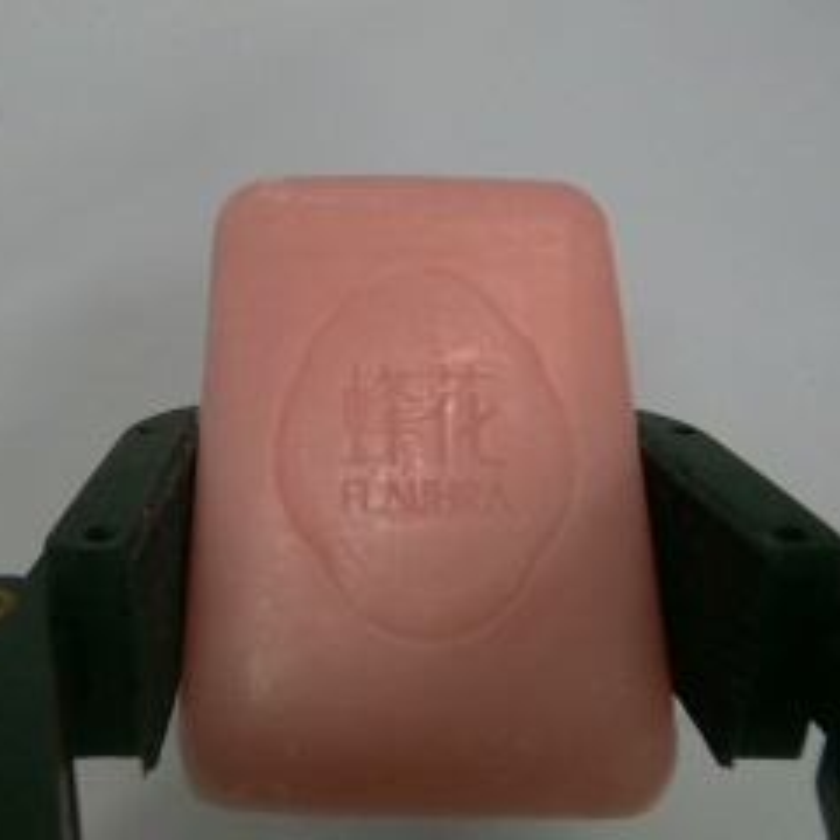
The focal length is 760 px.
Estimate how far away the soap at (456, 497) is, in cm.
8.4
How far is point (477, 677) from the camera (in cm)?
7.6
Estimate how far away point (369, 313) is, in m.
0.087
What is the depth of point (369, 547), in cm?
8.0
